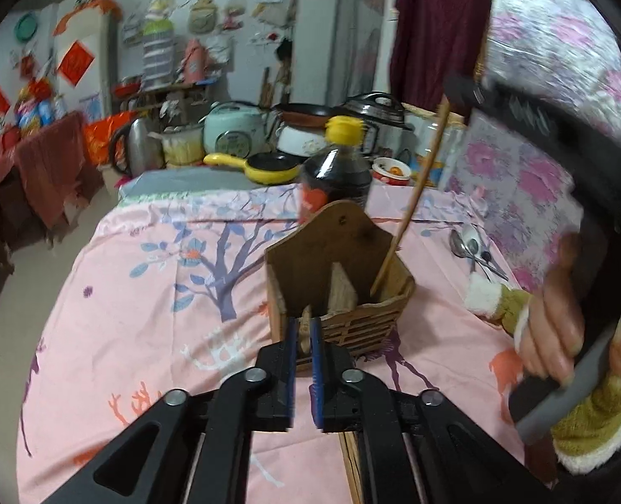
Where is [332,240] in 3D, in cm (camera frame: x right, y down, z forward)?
(2.2, -1.2, 25.4)

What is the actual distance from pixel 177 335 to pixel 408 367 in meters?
0.322

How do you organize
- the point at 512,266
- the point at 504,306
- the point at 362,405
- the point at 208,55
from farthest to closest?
1. the point at 208,55
2. the point at 512,266
3. the point at 504,306
4. the point at 362,405

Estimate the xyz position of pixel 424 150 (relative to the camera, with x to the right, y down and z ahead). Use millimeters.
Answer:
(363, -325, 716)

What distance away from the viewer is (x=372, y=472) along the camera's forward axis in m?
0.038

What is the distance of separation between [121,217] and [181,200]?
0.161 meters

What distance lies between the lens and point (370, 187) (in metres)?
0.258

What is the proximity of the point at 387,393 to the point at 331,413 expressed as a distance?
0.055 ft

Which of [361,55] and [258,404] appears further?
[361,55]

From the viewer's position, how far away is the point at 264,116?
2.570ft

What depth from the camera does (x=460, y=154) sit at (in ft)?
2.178

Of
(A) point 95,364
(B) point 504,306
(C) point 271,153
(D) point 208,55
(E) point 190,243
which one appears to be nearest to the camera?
(A) point 95,364

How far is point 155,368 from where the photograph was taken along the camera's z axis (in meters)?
0.264

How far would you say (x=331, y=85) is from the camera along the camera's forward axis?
189.0 cm

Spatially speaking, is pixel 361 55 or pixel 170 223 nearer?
pixel 170 223

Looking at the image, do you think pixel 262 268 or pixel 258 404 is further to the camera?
pixel 262 268

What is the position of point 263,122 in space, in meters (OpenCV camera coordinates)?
(-0.157, -0.444, 0.789)

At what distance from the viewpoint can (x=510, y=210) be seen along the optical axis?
52.1 cm

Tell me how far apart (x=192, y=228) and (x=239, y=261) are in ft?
0.483

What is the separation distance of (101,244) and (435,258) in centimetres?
71.9

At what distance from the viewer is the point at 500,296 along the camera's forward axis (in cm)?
34.8

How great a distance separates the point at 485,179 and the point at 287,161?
58.0 centimetres

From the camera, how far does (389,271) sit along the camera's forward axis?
0.288 meters
